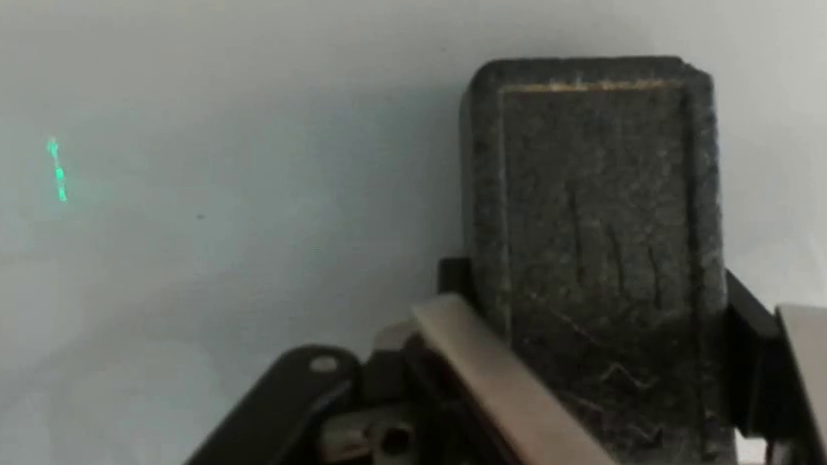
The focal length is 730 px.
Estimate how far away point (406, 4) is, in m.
0.178
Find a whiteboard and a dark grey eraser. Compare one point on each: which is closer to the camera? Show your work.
Whiteboard: pixel (260, 37), depth ≈ 17.7 cm
Dark grey eraser: pixel (598, 187), depth ≈ 14.2 cm
Comparison: 14.2 < 17.7
Answer: dark grey eraser
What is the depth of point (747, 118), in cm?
17.9
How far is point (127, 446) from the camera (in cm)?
17.2
